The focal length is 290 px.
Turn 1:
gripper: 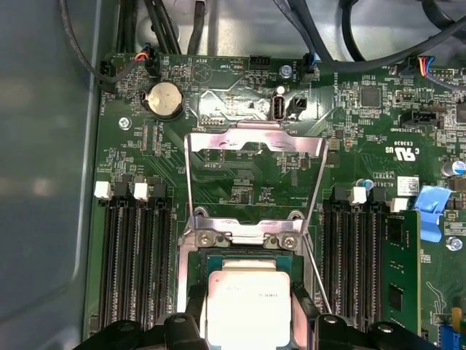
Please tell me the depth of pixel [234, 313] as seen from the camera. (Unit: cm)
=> 14.6 cm, roughly.
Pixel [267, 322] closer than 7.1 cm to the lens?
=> No
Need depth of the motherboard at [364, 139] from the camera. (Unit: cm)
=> Somewhere near 17.1 cm.
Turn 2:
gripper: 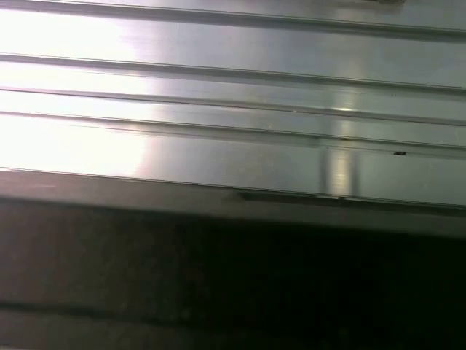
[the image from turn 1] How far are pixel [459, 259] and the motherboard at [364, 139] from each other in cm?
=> The distance is about 8.8 cm.
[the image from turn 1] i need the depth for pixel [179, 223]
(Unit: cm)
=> It's roughly 16.5 cm from the lens.
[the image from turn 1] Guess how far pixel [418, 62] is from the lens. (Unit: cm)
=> 15.7 cm.
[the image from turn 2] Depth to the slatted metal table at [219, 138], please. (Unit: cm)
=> That's 20.1 cm.
